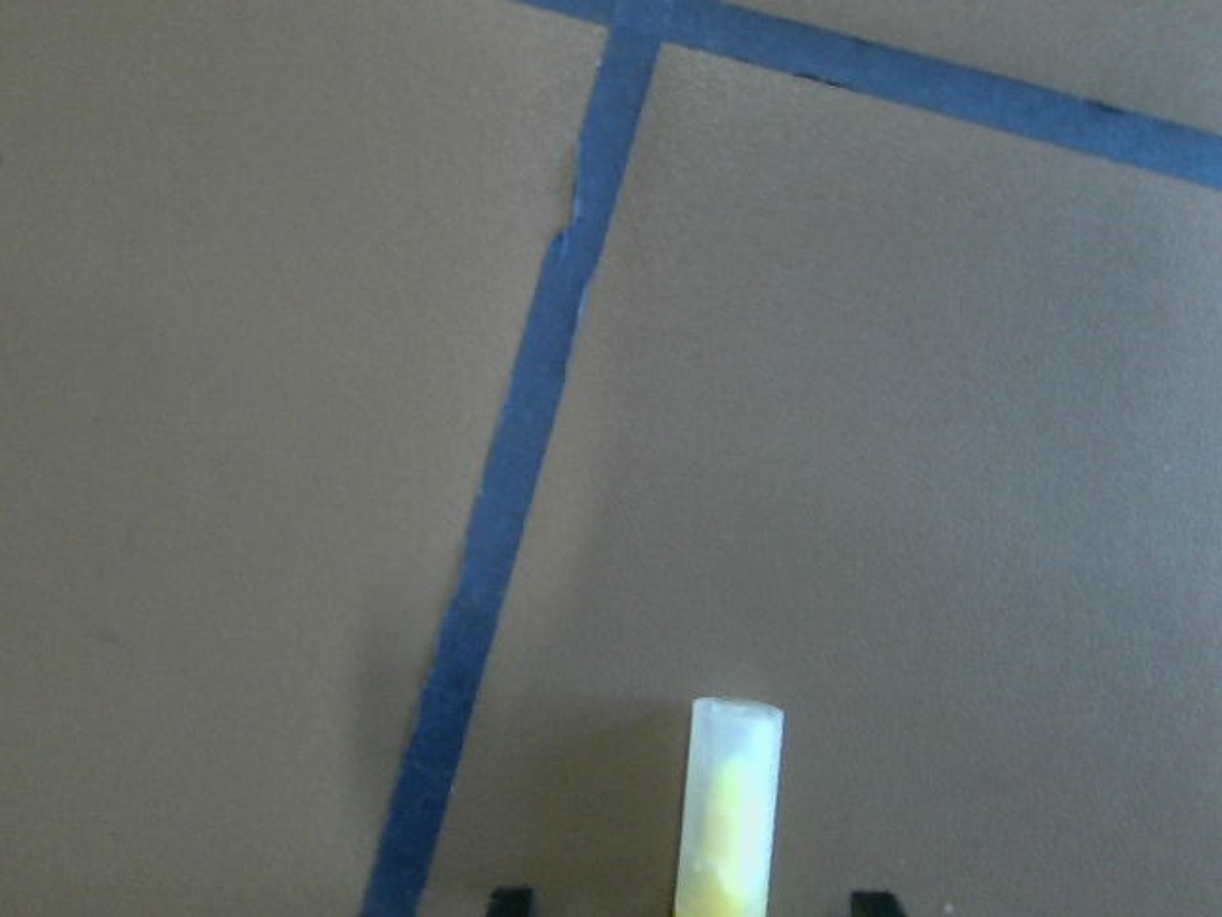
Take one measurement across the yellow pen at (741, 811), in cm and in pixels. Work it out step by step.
Physical size ≈ 1.7 cm
Edge pixels: (681, 806), (777, 815)
Size in pixels = √((777 - 681)² + (815 - 806)²) = 96 px
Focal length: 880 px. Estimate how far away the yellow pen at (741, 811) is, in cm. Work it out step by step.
Depth = focal length × physical size / size in pixels = 880 × 1.7 / 96 = 15.6 cm
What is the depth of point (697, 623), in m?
0.162
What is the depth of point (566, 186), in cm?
16.6
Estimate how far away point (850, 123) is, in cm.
16.7
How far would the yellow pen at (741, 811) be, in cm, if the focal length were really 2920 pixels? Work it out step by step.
Depth = focal length × physical size / size in pixels = 2920 × 1.7 / 96 = 51.7 cm
